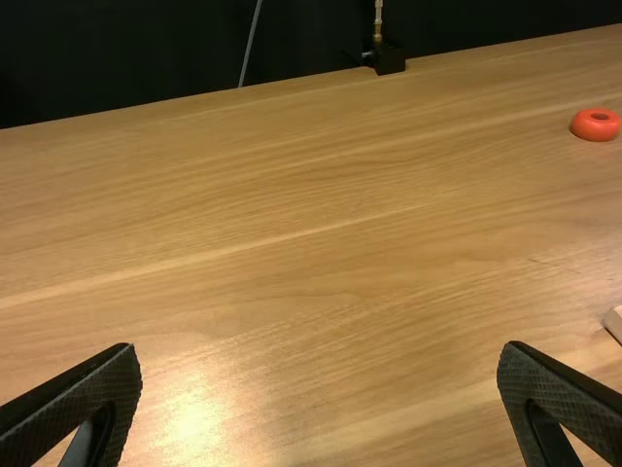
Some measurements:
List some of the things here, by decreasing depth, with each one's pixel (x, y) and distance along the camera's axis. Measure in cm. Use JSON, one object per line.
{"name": "black clamp", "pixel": [386, 57], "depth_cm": 55.8}
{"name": "red ring", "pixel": [597, 125], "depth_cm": 38.1}

